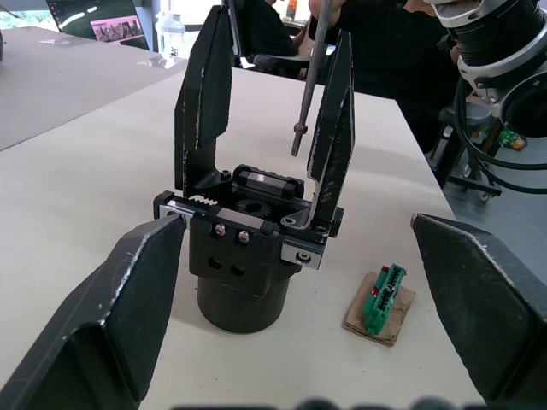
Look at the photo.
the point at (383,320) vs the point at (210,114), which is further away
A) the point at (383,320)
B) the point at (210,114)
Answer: A
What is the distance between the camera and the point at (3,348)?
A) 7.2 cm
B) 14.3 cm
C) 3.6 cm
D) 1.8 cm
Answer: B
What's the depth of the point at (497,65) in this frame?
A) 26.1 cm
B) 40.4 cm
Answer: A
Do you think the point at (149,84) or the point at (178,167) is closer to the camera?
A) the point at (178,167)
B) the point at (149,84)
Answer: A
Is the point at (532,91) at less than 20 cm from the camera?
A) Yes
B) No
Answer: B
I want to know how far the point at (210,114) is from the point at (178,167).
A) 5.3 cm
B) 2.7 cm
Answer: B
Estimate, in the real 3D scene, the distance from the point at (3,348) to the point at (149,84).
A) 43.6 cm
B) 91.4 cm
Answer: A
